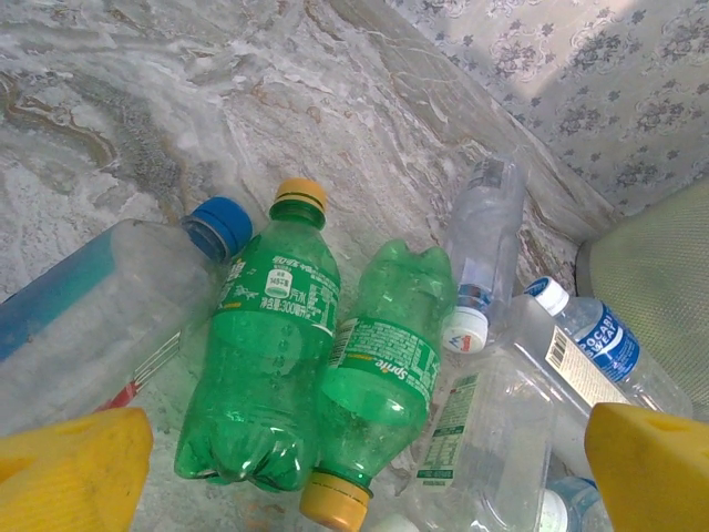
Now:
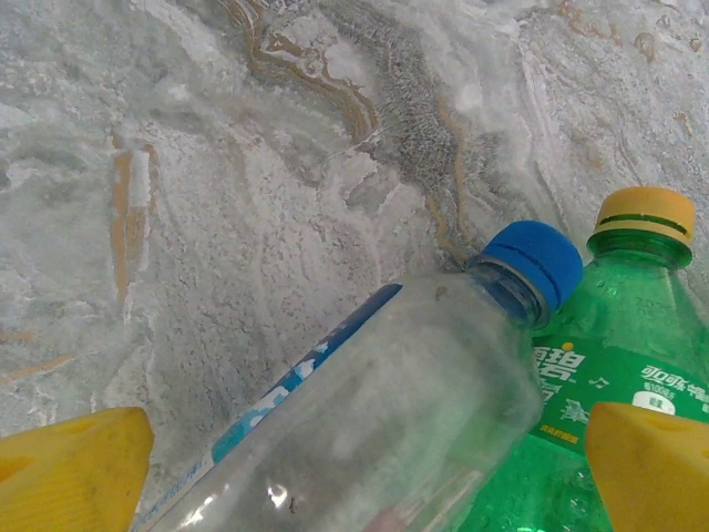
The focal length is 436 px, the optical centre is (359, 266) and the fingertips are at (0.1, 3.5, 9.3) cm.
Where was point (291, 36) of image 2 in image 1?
[42, 98]
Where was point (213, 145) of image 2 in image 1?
out of view
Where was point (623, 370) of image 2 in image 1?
[264, 262]
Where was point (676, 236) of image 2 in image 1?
[315, 205]
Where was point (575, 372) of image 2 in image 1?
[241, 271]
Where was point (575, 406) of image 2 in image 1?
[240, 288]
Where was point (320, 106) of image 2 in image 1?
[69, 143]
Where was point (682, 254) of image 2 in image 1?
[320, 216]
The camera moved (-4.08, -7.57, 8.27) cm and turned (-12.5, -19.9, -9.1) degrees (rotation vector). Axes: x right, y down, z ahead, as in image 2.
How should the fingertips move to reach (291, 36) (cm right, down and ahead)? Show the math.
In image 1: (42, 98)
Lens distortion: small
Without the rotation = (42, 98) rotated by (12.5, 19.9, 9.1) degrees = (245, -20)
Shift in y = -20 - 36 = -56 px
Pixels from centre = -20 - 266 = -286 px
Depth = (focal length * move down - pixels from centre * move ahead) / shift = (436 * (-7.57) - (-286) * 8.27) / (-56) = (-3300.52 - (-2365.22)) / (-56) = -935.3 / (-56) = 16.7 cm
Right of the camera = (x - centre x) * depth / focal length = (291 - 359) * 16.7 / 436 = -2.6 cm
Down from the camera = (y - centre y) * depth / focal length = (36 - 266) * 16.7 / 436 = -8.8 cm
From the fingertips = (right, down, depth) - fingertips = (-2.6, -8.8, 16.7) - (0.1, 3.5, 9.3) = (-2.7, -12.3, 7.4) cm
Is that point where the fingertips would close? no
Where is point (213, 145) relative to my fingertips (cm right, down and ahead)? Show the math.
In image 1: out of view, so can't triangulate
Depth: about 15.2 cm
Right of the camera = (x - centre x) * depth / focal length = (213 - 359) * 15.2 / 436 = -5.1 cm
Down from the camera = (y - centre y) * depth / focal length = (145 - 266) * 15.2 / 436 = -4.2 cm
From the fingertips = (right, down, depth) - fingertips = (-5.1, -4.2, 15.2) - (0.1, 3.5, 9.3) = (-5.2, -7.7, 5.9) cm
Is that point where the fingertips would close? no
